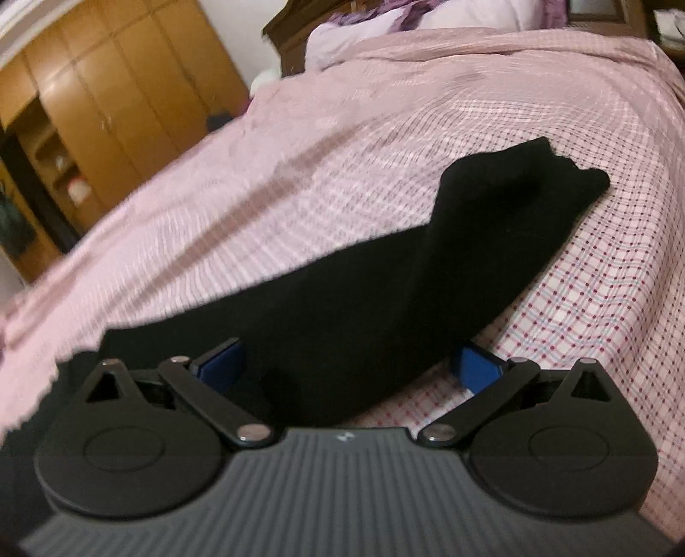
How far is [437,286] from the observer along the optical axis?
0.139 m

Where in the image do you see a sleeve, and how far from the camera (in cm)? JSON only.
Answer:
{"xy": [428, 266], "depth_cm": 14.0}

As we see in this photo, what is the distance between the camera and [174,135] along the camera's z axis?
2153 mm

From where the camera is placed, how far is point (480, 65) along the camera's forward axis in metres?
0.395

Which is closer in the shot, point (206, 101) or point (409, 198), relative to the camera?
point (409, 198)

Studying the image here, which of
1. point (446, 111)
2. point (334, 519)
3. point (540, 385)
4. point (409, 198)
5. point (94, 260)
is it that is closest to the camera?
point (334, 519)

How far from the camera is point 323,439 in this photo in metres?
0.055

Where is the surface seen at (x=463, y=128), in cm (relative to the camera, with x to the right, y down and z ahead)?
(10.5, -13.0, 25.9)

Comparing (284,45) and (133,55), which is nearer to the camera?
(284,45)

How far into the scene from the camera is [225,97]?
7.438 feet

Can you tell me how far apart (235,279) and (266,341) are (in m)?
0.087

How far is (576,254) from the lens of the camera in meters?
0.133

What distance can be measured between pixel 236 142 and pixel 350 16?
700 mm

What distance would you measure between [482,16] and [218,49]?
243.9 centimetres

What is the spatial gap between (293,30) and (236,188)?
1470 millimetres

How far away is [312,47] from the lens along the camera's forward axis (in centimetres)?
107.9

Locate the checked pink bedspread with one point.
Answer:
[600, 279]

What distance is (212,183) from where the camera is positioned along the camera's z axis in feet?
1.631

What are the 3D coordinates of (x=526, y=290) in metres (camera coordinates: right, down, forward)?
(0.087, 0.010, 0.139)
